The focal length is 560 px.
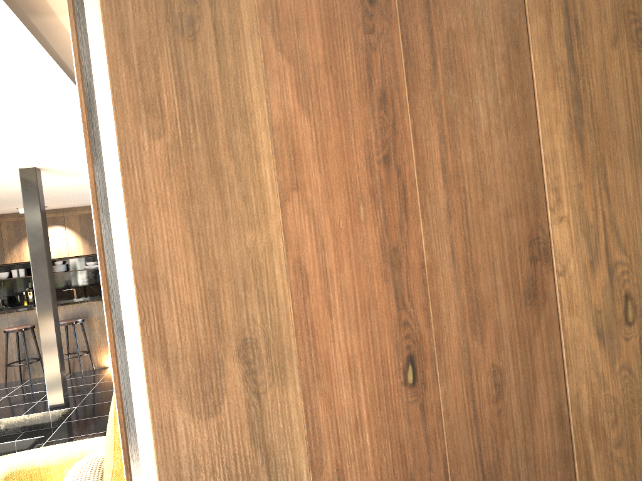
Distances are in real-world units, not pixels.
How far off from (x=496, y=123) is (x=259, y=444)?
85cm

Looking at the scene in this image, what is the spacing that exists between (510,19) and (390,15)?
28 centimetres

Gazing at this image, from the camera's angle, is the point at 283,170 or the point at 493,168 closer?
the point at 283,170

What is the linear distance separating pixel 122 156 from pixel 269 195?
294 millimetres

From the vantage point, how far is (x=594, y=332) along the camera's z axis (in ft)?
4.18

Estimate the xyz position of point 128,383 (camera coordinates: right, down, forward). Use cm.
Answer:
(-44, 31, 126)

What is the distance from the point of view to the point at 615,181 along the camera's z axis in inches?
50.6

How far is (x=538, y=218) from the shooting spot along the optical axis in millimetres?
1248

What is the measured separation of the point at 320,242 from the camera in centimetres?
115

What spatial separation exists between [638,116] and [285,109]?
2.71 ft

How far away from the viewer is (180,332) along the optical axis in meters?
1.10

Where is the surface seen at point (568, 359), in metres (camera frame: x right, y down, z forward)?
(0.56, 0.25, 1.26)

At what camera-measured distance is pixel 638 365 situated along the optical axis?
4.25 ft

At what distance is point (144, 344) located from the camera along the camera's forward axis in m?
1.09

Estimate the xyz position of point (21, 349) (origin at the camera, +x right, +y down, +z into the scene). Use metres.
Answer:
(-4.31, 1.47, 8.01)

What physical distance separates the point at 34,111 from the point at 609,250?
4.01 m

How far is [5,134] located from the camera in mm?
4587

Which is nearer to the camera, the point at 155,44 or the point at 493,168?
the point at 155,44

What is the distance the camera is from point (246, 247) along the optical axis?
3.69ft

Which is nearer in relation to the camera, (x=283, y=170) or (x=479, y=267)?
(x=283, y=170)

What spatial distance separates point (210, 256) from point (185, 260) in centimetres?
5
